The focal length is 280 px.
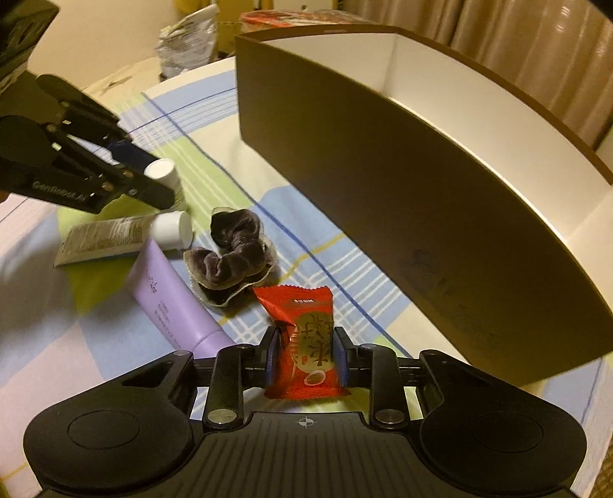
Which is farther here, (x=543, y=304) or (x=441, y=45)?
(x=441, y=45)

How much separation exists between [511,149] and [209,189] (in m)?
0.34

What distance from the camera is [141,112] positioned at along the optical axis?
30.8 centimetres

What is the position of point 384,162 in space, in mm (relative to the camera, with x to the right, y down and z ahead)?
(43, -57, 147)

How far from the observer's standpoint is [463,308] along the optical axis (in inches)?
6.06

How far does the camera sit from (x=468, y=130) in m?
0.29

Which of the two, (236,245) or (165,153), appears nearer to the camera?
(236,245)

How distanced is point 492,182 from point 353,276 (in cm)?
12.0

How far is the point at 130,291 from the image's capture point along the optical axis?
0.17 meters

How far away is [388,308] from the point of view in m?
0.19

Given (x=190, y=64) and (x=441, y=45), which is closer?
(x=441, y=45)

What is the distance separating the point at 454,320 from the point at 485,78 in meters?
0.28

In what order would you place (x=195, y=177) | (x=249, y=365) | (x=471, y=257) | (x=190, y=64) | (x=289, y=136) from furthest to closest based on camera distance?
(x=190, y=64), (x=195, y=177), (x=289, y=136), (x=471, y=257), (x=249, y=365)

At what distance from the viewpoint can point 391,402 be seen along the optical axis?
64 mm

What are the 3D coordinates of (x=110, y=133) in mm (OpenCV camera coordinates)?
(-154, -103, 168)

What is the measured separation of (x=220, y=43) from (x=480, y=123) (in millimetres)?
1176

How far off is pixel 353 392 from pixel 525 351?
10.6 cm

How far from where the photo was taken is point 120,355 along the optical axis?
15.3cm

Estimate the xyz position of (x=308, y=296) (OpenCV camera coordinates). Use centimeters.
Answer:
(0.1, 1.6, 14.1)

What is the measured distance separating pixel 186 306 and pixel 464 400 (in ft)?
0.47

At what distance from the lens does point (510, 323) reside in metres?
0.13

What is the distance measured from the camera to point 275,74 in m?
0.17

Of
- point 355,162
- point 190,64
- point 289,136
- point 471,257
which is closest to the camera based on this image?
point 471,257
